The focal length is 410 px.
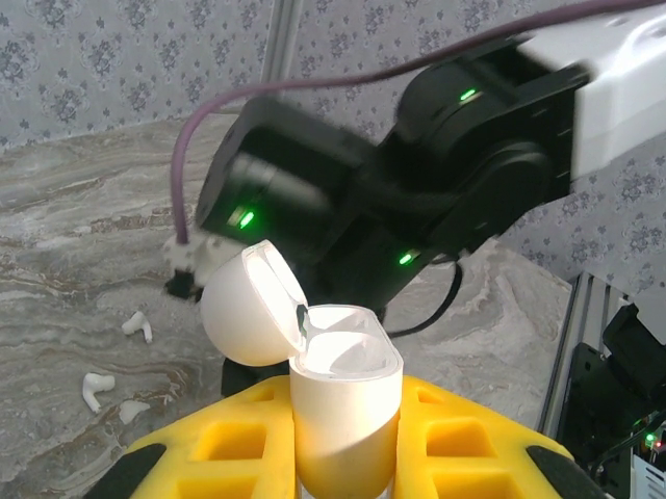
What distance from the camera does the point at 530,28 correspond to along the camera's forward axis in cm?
19.8

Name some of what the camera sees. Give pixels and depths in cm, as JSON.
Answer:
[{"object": "upright white charging case", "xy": [343, 400], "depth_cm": 6.7}]

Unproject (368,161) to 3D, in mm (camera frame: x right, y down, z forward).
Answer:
(14, -41, 191)

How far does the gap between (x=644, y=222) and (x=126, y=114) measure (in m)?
0.85

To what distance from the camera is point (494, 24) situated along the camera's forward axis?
644 millimetres

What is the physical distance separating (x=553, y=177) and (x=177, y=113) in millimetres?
725

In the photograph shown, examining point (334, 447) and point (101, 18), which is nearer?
point (334, 447)

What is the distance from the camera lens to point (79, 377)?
330 mm

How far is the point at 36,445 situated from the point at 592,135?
39.2 centimetres

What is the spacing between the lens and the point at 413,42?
0.72 metres

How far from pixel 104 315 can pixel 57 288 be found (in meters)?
0.06

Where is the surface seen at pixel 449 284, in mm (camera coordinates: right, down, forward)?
(155, 48, 569)

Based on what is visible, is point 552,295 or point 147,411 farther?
point 552,295

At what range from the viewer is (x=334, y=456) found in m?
0.07

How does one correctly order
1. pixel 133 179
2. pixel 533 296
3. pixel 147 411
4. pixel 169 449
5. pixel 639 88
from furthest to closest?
pixel 533 296
pixel 133 179
pixel 147 411
pixel 639 88
pixel 169 449

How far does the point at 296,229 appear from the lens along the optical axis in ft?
0.61

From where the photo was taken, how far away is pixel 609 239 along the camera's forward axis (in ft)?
2.21

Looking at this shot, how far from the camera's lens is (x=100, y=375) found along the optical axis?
324 mm
